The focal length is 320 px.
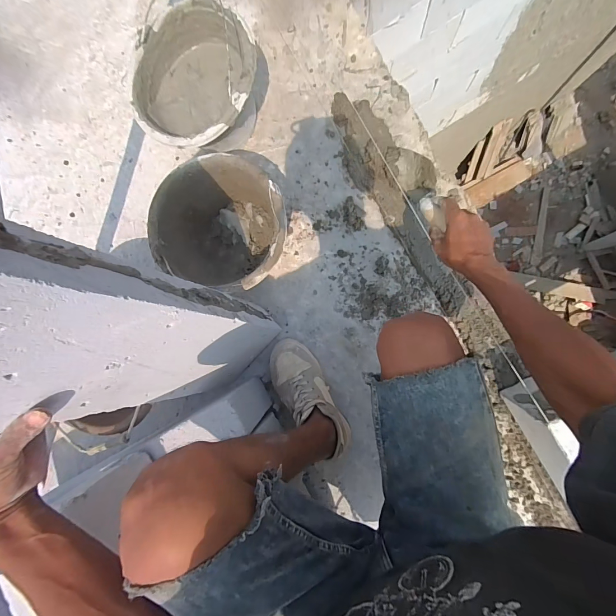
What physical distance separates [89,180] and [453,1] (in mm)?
1419

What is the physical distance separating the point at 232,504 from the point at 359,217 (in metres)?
0.601

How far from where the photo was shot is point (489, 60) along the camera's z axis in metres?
1.844

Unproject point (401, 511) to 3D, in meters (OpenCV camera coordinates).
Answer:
(0.130, 0.283, 0.451)

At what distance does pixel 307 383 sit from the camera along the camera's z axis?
0.661 meters

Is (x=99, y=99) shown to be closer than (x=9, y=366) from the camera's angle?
No

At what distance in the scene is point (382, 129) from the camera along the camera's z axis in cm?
71.1

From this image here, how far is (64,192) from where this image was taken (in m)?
0.830

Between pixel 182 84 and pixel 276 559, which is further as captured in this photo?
pixel 182 84

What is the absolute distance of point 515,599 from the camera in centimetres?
21.9

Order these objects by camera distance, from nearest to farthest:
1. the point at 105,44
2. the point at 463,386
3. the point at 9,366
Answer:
1. the point at 9,366
2. the point at 463,386
3. the point at 105,44

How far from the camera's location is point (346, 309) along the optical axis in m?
0.729

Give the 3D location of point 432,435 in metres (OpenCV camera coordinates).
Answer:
(0.156, 0.159, 0.406)

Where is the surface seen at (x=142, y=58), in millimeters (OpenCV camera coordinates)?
(-316, -476, 620)

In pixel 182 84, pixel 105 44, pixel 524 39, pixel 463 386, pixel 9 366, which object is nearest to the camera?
pixel 9 366

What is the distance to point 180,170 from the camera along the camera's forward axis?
0.605 meters

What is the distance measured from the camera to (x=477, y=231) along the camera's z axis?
47.8cm

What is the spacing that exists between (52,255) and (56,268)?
15 mm

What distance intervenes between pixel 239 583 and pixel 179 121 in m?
0.758

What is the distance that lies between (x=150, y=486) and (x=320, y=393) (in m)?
0.396

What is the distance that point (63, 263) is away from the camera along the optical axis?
0.838 feet

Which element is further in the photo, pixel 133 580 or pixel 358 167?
pixel 358 167

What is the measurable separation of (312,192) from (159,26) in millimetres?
412
